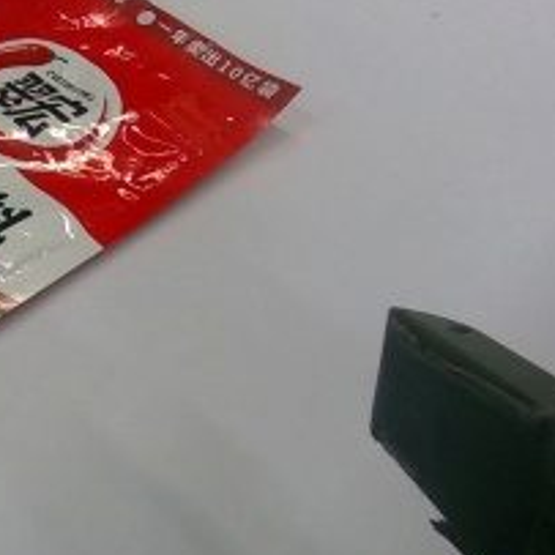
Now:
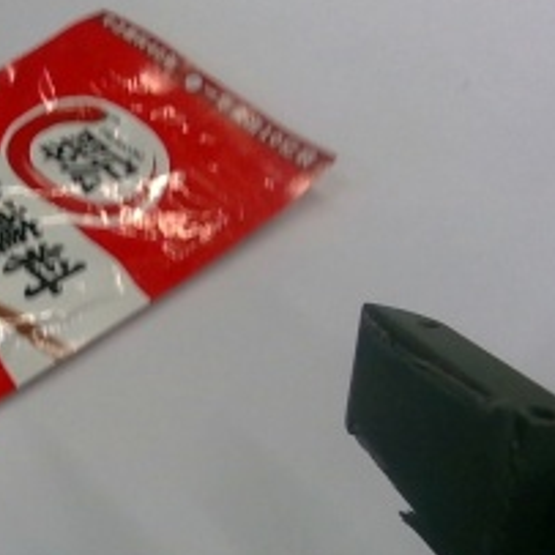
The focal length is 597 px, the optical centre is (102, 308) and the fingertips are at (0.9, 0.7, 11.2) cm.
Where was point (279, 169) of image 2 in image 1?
[239, 104]
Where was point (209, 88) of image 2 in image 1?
[163, 24]
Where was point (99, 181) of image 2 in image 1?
[46, 125]
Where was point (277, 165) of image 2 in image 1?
[238, 100]
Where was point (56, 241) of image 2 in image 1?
out of view
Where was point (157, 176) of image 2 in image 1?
[108, 117]
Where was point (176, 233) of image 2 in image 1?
[130, 175]
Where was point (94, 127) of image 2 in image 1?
[40, 68]
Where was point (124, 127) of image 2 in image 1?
[73, 67]
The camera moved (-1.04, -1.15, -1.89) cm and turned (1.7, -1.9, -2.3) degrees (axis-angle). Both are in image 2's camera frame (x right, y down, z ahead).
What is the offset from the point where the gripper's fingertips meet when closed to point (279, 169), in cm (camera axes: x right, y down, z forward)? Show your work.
Match in image 1: (239, 104)
Lens distortion: small
Without the rotation = (239, 104) rotated by (-1.7, 1.9, 2.3) degrees = (266, 128)
Parallax in y = 128 - 169 = -41 px
Pixels from centre = 128 - 308 = -180 px
Depth = (focal length * move down - pixels from centre * move ahead) / parallax = (597 * (-1.15) - (-180) * (-1.89)) / (-41) = (-686.55 - 340.2) / (-41) = -1026.75 / (-41) = 25.0 cm
Right of the camera = (x - centre x) * depth / focal length = (279 - 102) * 25.0 / 597 = 7.4 cm
Down from the camera = (y - centre y) * depth / focal length = (169 - 308) * 25.0 / 597 = -5.8 cm
Offset = (right, down, depth) - fingertips = (7.4, -5.8, 25.0) - (0.9, 0.7, 11.2) = (6.5, -6.5, 13.8) cm
Between the fingers? no
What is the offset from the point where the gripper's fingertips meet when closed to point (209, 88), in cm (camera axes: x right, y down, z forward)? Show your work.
Match in image 1: (163, 24)
Lens distortion: small
Without the rotation = (163, 24) rotated by (-1.7, 1.9, 2.3) degrees = (193, 47)
Parallax in y = 47 - 88 = -41 px
Pixels from centre = 47 - 308 = -261 px
Depth = (focal length * move down - pixels from centre * move ahead) / parallax = (597 * (-1.15) - (-261) * (-1.89)) / (-41) = (-686.55 - 493.29) / (-41) = -1179.84 / (-41) = 28.8 cm
Right of the camera = (x - centre x) * depth / focal length = (209 - 102) * 28.8 / 597 = 5.2 cm
Down from the camera = (y - centre y) * depth / focal length = (88 - 308) * 28.8 / 597 = -10.6 cm
Offset = (right, down, depth) - fingertips = (5.2, -10.6, 28.8) - (0.9, 0.7, 11.2) = (4.3, -11.3, 17.6) cm
Between the fingers? no
